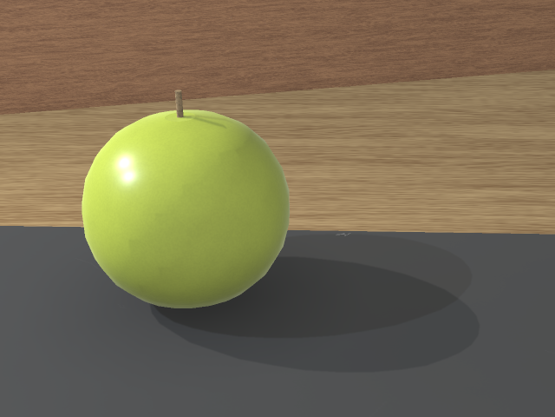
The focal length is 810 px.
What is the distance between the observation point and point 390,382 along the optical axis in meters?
0.279

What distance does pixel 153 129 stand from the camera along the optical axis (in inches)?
11.90

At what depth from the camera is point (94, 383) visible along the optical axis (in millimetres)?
283

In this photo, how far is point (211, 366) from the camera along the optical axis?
11.45 inches

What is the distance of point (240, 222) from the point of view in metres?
0.292

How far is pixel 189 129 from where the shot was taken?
0.301 meters

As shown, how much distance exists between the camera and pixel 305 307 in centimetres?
32.6

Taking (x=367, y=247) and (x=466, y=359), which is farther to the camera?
(x=367, y=247)

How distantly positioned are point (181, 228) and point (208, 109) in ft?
10.390

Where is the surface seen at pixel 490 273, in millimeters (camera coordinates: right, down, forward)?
(91, 28, 348)

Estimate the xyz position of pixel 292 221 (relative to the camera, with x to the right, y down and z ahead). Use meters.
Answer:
(0.044, 0.039, 2.354)

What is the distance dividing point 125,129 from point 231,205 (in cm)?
5.6

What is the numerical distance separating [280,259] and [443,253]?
7.4 centimetres

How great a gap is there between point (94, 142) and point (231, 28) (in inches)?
32.67

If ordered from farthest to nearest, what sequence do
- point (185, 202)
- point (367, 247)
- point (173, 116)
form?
point (367, 247)
point (173, 116)
point (185, 202)

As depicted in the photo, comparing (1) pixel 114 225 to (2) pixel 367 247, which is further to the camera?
(2) pixel 367 247

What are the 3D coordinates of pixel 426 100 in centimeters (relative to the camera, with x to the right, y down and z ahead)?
(63.1, -45.8, 345.5)

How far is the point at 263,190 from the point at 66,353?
0.094 m

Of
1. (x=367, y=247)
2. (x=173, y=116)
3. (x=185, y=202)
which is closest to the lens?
(x=185, y=202)

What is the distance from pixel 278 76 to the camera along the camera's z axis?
361.1 centimetres

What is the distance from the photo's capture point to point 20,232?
1.312 ft

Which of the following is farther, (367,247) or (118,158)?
(367,247)

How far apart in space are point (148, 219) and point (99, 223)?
23mm
